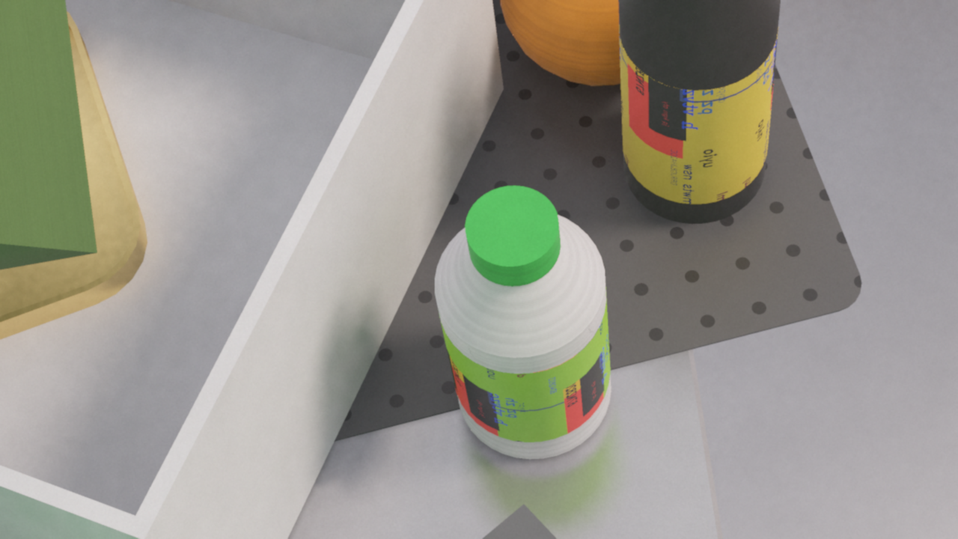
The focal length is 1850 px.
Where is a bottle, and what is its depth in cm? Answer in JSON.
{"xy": [525, 325], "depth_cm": 60.0}
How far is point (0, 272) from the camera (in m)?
0.730
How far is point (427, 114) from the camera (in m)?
0.676
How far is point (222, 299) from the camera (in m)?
0.718
